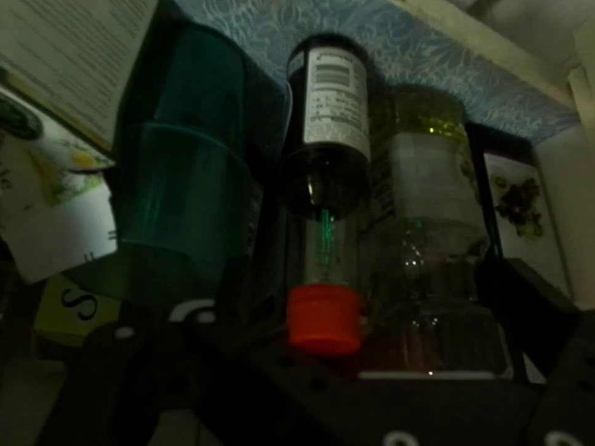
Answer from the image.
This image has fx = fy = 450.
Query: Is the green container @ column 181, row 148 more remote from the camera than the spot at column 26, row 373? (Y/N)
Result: N
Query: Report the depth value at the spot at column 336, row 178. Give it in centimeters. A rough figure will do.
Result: 21 cm
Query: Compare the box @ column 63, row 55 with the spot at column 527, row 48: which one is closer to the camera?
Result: the box @ column 63, row 55
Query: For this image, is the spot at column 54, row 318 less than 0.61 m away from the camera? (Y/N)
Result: Y
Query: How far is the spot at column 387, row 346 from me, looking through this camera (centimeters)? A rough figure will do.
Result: 23 cm
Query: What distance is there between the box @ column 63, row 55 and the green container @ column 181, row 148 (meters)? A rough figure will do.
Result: 0.06 m
